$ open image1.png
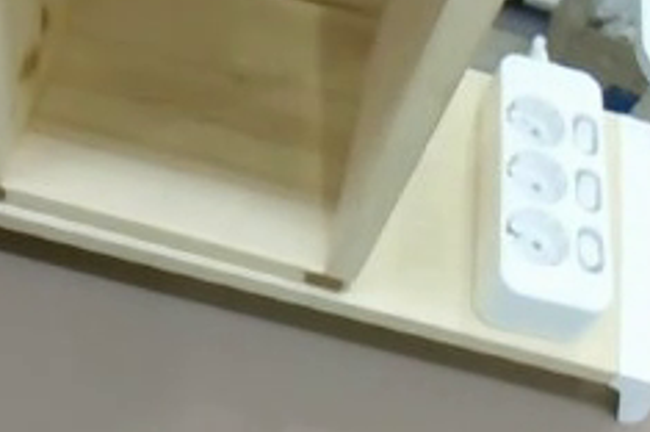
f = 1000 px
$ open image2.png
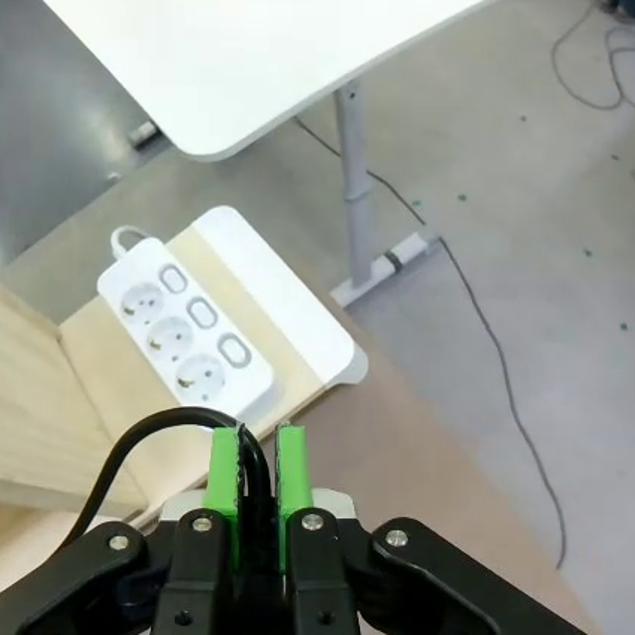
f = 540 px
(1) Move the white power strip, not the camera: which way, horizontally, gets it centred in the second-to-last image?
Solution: Left
